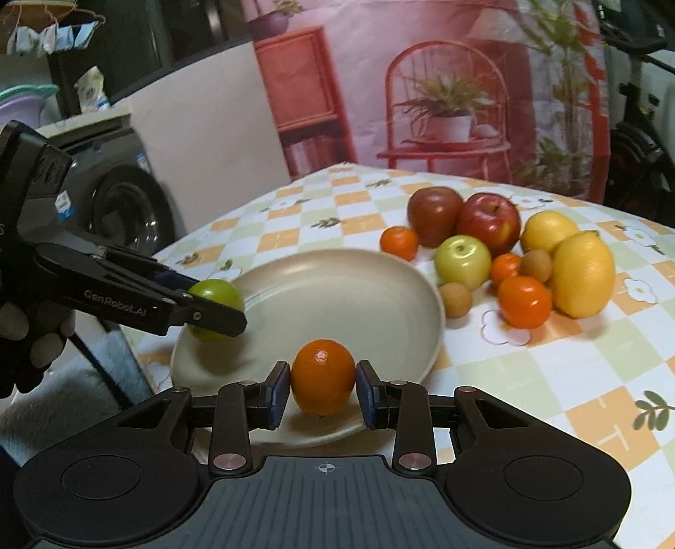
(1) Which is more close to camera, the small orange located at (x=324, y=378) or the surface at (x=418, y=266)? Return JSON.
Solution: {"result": "small orange located at (x=324, y=378)"}
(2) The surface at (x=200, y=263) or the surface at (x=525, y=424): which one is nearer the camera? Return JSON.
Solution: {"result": "surface at (x=525, y=424)"}
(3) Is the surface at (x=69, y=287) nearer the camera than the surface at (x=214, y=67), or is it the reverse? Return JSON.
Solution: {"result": "surface at (x=69, y=287)"}
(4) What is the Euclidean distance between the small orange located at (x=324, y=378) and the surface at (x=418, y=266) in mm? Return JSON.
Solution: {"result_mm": 186}
